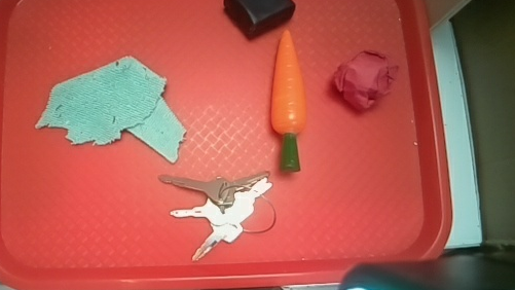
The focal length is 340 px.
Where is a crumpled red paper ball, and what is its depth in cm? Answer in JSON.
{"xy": [364, 79], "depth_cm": 26.7}
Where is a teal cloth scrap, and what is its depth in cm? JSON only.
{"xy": [115, 109], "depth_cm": 28.6}
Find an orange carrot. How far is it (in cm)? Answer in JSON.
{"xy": [288, 95], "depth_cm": 27.4}
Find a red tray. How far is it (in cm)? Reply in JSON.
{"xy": [87, 246], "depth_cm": 28.4}
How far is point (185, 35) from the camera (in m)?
0.30
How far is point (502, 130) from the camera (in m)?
0.27
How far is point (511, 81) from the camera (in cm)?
25.5
